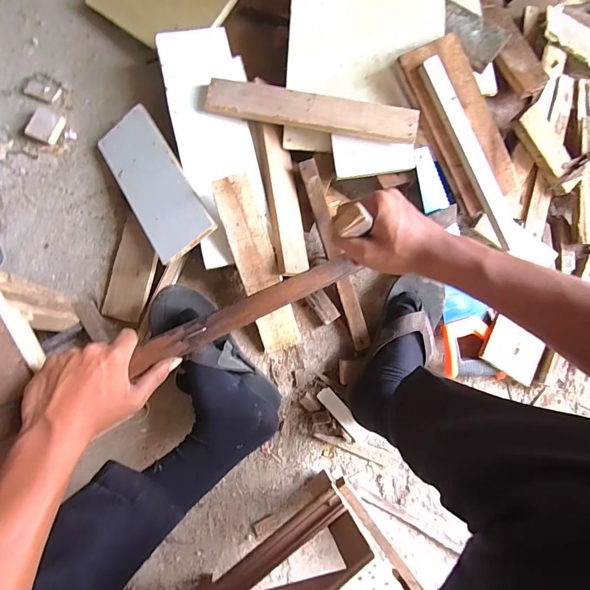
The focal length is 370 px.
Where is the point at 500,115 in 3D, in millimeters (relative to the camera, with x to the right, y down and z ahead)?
(393, -343, 697)

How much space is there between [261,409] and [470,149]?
546mm

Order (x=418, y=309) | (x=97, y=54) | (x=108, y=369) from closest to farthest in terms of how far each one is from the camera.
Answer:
(x=108, y=369) < (x=418, y=309) < (x=97, y=54)

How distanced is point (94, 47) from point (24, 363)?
603mm

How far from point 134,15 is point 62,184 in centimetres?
33.2

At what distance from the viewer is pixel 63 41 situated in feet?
2.18

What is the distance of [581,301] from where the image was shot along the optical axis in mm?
284

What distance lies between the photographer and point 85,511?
0.42 meters

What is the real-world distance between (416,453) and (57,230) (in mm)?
644

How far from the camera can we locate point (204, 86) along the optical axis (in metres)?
0.60

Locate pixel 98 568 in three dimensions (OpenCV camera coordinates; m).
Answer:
(-0.208, 0.289, 0.386)

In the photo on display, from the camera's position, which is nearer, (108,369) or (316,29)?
(108,369)

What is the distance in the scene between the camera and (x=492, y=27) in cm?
62.8

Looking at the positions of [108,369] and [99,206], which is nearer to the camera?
[108,369]

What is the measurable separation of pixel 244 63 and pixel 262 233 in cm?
31.0

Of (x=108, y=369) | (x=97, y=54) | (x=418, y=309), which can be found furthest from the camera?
(x=97, y=54)

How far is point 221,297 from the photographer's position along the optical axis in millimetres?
635

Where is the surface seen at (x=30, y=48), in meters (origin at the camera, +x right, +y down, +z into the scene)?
(-0.477, -0.444, 0.659)

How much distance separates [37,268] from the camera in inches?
23.78

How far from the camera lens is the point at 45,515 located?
286mm

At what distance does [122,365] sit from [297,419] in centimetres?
37.0

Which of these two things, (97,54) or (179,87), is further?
(97,54)

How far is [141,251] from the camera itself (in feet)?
1.96
